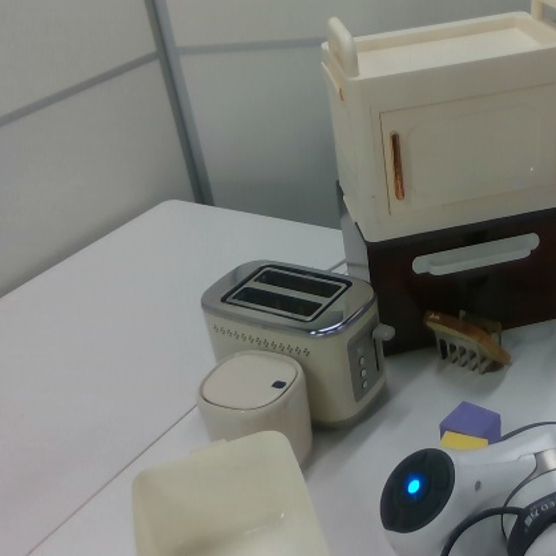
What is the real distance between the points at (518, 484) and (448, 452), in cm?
5.5
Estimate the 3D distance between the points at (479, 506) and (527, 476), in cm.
4.1
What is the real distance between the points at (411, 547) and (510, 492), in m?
0.082
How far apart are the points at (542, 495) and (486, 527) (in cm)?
5.0
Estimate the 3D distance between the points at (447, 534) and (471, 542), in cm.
2.3
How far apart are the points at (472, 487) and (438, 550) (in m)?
0.050
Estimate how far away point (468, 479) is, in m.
0.583
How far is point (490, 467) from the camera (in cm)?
59.2
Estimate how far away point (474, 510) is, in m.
0.583
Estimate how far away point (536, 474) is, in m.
0.589
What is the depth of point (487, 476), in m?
0.587
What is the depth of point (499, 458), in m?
0.599
